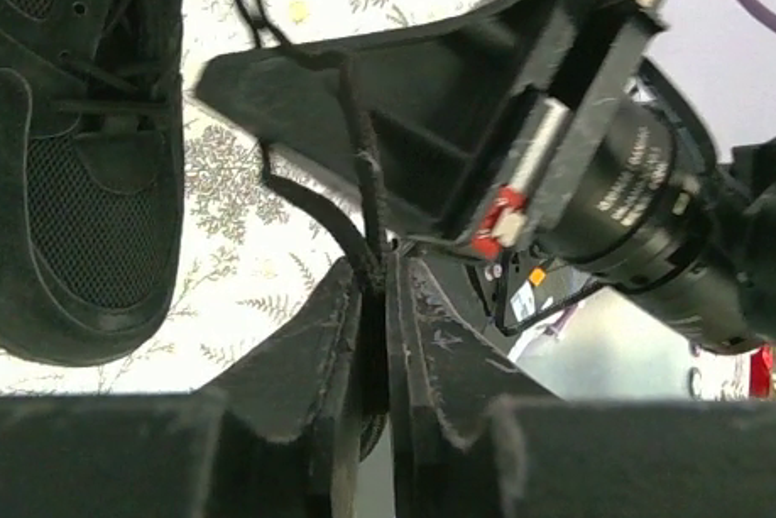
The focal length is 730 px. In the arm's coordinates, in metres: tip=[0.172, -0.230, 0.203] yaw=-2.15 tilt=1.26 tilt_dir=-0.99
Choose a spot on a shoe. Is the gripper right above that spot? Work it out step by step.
Shoe: pixel (4, 34)
Where the gripper would land: (60, 284)
Error right in the image ≈ -0.030 m
Error up in the image ≈ 0.073 m
Image right, in the arm's axes = (cos(yaw), sin(yaw)) = (cos(-2.15), sin(-2.15)) = (-0.547, -0.837)
Image up, in the arm's axes = (-sin(yaw), cos(yaw)) = (0.837, -0.547)
Move = error right × image right + error up × image up = -0.030 × (-0.547, -0.837) + 0.073 × (0.837, -0.547) = (0.078, -0.015) m
Goal = tip + move = (0.172, -0.230) + (0.078, -0.015) = (0.250, -0.245) m
Distance to move = √(0.078² + (-0.015)²) = 0.079 m
Lined up (within 0.02 m)? 0.079 ≥ 0.02, so no
